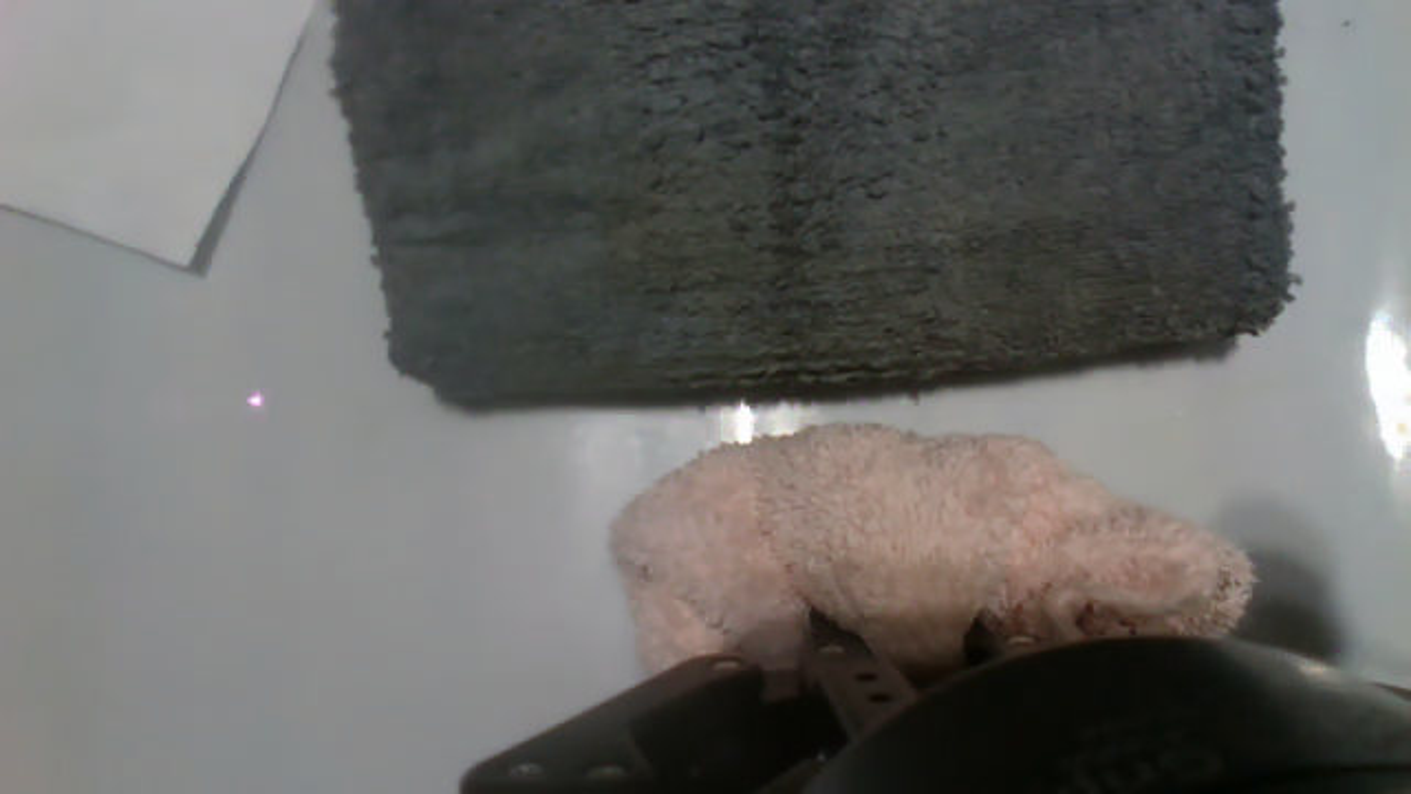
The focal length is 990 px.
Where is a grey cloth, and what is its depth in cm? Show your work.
Position in the image: (717, 199)
Edge pixels: (367, 202), (1284, 202)
Span in pixels = 1284 - 367 = 917 px
Real span ≈ 18.4 cm
Distance = focal length × real span / span in pixels = 990 × 18.4 / 917 = 19.9 cm
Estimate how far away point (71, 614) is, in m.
0.238
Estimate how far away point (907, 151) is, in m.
0.201
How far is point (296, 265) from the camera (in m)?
0.246
